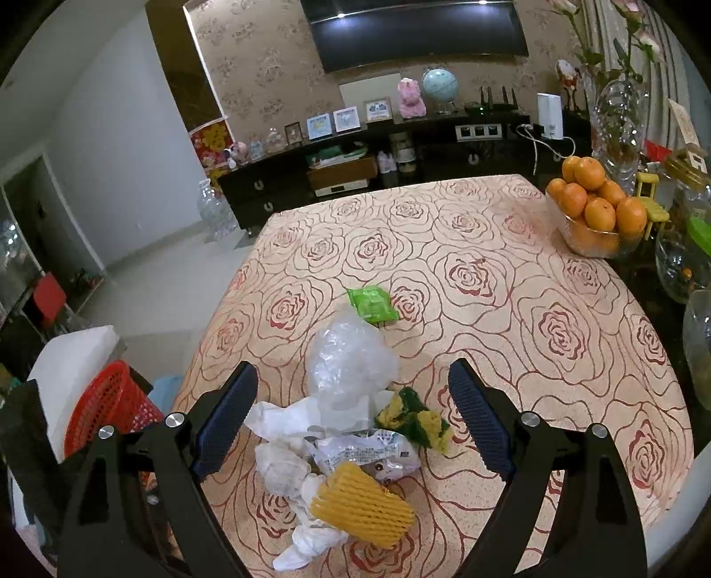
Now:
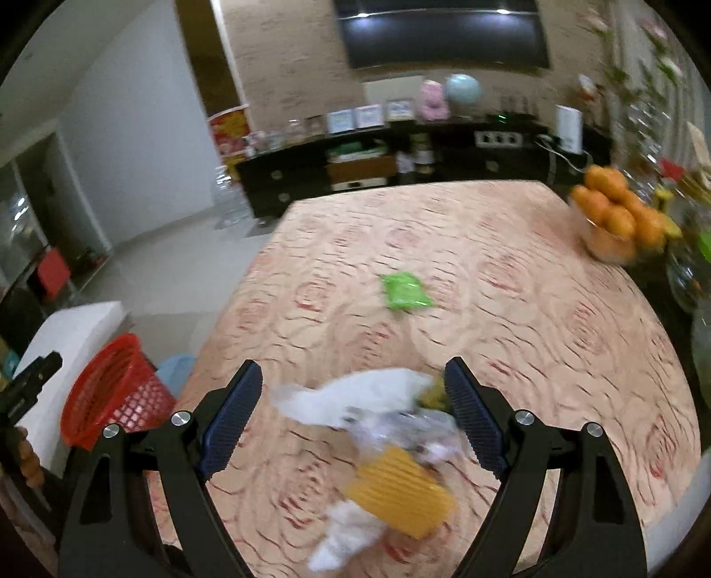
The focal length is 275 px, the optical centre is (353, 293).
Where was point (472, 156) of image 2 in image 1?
[453, 151]
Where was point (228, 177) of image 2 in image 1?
[212, 190]
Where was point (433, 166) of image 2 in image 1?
[415, 164]
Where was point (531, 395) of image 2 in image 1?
hidden
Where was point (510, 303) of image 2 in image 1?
[480, 310]
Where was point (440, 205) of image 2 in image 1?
[412, 209]
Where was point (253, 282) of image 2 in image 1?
[231, 301]
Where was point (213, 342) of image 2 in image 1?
[196, 363]
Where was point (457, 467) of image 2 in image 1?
[421, 483]
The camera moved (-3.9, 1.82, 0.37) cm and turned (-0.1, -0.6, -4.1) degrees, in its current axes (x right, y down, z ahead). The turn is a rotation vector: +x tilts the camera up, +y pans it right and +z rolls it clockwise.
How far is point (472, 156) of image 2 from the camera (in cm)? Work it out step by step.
Same point in image 1: (453, 151)
Lens distortion: too large to triangulate
Depth ~ 108.9 cm
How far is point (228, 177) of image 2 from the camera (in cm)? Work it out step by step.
Same point in image 1: (212, 190)
Lens distortion: too large to triangulate
Depth ~ 167.9 cm
